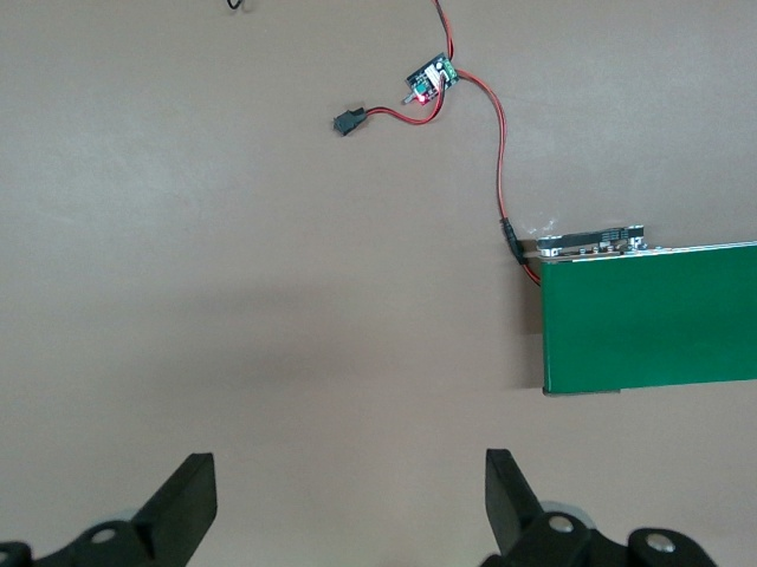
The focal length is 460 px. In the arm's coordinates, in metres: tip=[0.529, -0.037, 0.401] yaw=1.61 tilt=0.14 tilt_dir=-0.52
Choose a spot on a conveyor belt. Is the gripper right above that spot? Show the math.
Conveyor belt: at (651, 312)
Where the gripper would land: (399, 270)
Error right in the image ≈ 0.271 m
Error up in the image ≈ -0.035 m
Image right, in the arm's axes = (cos(yaw), sin(yaw)) = (cos(1.61), sin(1.61)) = (-0.039, 0.999)
Image up, in the arm's axes = (-sin(yaw), cos(yaw)) = (-0.999, -0.039)
Move = error right × image right + error up × image up = 0.271 × (-0.039, 0.999) + (-0.035) × (-0.999, -0.039) = (0.024, 0.272) m
New position = tip + move = (0.529, -0.037) + (0.024, 0.272) = (0.553, 0.235) m
Length of the move = √(0.024² + 0.272²) = 0.273 m
Lined up (within 0.02 m)? 0.273 ≥ 0.02, so no
